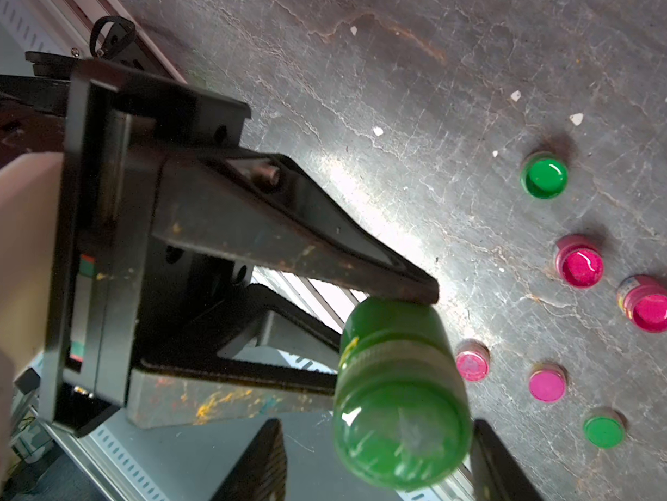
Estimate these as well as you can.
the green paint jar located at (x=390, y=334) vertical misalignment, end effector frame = 0.024m up.
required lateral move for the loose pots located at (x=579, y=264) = Right.
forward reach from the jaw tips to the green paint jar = 0.012m.
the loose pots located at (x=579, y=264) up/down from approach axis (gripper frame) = 0.057m down.
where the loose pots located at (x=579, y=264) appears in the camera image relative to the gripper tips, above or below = Above.
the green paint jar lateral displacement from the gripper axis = 0.002m right.
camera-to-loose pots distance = 0.284m.
